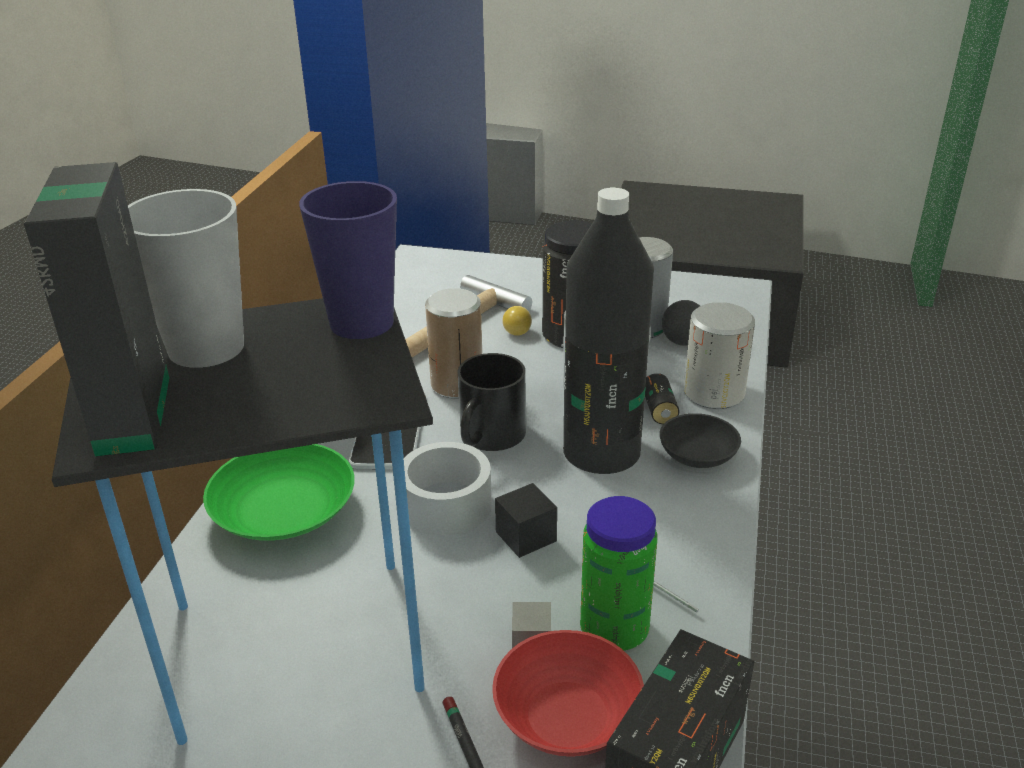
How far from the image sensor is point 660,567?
982 mm

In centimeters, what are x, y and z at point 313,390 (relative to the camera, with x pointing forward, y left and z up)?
(71.7, 14.2, -0.5)

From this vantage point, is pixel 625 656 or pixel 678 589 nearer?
pixel 625 656

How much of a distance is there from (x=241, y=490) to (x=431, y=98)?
4.073 ft

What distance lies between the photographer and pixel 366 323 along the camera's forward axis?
2.520 feet

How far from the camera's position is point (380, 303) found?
0.764 m

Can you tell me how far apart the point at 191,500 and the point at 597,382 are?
0.576 m

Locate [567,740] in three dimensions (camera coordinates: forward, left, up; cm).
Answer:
(81.2, -4.5, -28.9)

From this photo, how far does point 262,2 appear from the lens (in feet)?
12.637

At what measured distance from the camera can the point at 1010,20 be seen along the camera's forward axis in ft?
9.809

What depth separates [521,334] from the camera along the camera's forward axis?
1344mm

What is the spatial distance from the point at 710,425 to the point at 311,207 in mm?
577

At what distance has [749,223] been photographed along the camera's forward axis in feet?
9.971

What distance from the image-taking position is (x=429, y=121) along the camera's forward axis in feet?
6.860

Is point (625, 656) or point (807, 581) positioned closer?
point (625, 656)

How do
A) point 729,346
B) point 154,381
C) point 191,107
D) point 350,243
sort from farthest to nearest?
point 191,107
point 729,346
point 350,243
point 154,381

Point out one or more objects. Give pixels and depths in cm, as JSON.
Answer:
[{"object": "ball", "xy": [517, 320], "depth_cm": 132.8}]

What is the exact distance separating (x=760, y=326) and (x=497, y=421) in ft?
1.474
